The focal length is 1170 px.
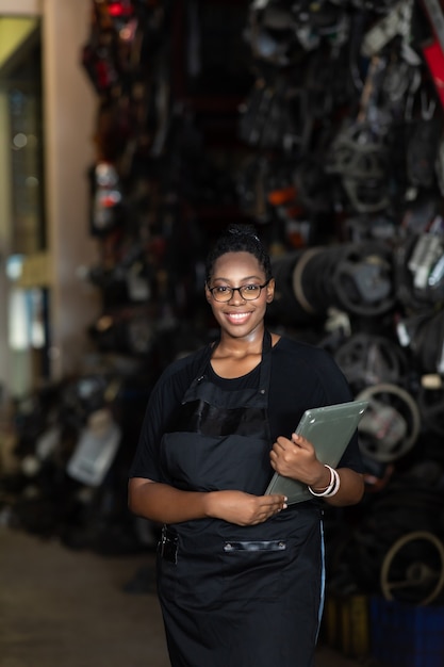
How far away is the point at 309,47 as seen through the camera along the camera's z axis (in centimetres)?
595

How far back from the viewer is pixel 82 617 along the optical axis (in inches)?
248

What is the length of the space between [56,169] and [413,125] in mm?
6455

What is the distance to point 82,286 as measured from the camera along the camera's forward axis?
11180mm

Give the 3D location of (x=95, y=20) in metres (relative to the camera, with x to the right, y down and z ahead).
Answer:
(-1.10, -2.72, 10.19)

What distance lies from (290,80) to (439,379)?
207 cm

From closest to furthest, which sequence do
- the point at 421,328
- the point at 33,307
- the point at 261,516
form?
the point at 261,516
the point at 421,328
the point at 33,307

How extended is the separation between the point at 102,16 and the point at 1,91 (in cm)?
720

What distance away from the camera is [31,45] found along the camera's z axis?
14.0 m

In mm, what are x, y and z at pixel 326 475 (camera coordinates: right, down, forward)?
(234, 318, 2619)

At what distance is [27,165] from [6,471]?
19.6ft

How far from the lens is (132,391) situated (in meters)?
8.28

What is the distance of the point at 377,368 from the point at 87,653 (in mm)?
1910

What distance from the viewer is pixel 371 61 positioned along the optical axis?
570 centimetres

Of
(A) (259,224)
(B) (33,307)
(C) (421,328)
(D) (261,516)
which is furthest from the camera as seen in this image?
(B) (33,307)

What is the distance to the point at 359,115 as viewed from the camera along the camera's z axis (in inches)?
228

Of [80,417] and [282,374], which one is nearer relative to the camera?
[282,374]

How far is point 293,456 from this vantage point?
253cm

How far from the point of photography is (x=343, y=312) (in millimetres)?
5570

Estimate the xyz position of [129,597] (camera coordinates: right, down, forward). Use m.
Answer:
(-0.53, 1.52, 6.74)

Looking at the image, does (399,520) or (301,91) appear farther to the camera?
(301,91)

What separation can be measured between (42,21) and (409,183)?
7734mm

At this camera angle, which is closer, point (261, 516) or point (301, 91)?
point (261, 516)
